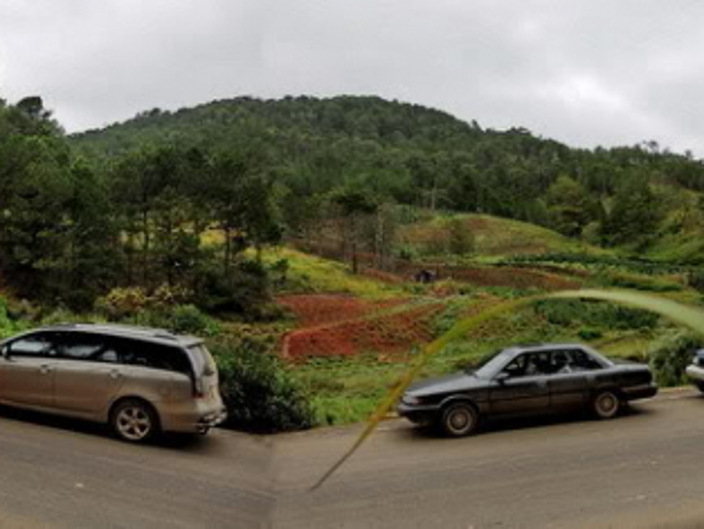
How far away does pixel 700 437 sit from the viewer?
45.8 feet

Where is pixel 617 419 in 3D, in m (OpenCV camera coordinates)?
(4.14, 2.45, 15.49)

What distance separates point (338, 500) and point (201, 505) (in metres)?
1.48

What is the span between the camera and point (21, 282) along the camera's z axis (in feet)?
150

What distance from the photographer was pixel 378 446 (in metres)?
13.4

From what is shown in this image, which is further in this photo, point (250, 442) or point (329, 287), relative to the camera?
point (329, 287)

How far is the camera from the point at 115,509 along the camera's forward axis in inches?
356

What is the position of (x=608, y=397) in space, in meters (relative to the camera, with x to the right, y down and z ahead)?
(4.03, 2.11, 15.58)

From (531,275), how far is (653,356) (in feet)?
152

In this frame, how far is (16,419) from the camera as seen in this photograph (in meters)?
13.2

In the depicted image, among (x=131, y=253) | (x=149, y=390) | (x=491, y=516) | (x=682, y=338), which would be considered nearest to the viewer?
(x=491, y=516)

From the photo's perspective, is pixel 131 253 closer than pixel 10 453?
No

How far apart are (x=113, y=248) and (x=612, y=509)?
38.2 m

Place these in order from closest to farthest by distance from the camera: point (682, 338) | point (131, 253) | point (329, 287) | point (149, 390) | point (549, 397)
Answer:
point (149, 390) < point (549, 397) < point (682, 338) < point (131, 253) < point (329, 287)

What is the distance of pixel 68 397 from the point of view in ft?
41.8

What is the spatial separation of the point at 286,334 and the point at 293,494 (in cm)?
2745

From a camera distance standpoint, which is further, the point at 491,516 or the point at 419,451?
the point at 419,451

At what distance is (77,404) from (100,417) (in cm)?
43

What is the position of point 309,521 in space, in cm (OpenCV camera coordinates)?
(-43, 253, 931)

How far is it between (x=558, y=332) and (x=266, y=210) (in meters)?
18.9

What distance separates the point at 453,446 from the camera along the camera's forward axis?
13.4 m

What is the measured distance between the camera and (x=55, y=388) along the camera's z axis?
1285 cm

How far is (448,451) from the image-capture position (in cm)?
1307
